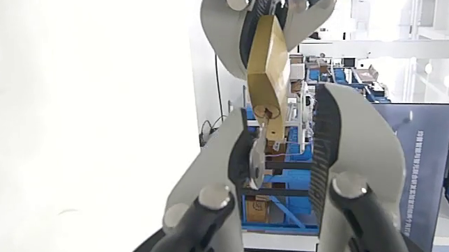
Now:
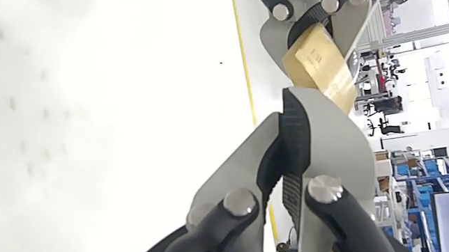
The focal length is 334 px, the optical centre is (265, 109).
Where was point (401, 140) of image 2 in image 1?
[316, 46]
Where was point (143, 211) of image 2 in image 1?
[67, 131]
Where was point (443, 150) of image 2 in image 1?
[352, 61]
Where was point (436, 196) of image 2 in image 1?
hidden
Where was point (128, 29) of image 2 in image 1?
out of view
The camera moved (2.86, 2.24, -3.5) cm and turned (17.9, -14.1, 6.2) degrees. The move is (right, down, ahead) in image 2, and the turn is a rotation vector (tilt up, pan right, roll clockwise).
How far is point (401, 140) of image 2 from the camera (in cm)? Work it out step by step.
Match in image 1: (316, 46)
Lens distortion: small
With the camera's turn undone = (316, 46) rotated by (-17.9, 14.1, -6.2) degrees = (403, 141)
Disparity in x = 403 - 401 = 2 px, too small to triangulate
Depth by eye ≈ 640.3 cm
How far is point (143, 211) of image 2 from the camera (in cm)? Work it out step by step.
Match in image 1: (67, 131)
Lens distortion: too large to triangulate
Depth by eye ≈ 31.7 cm
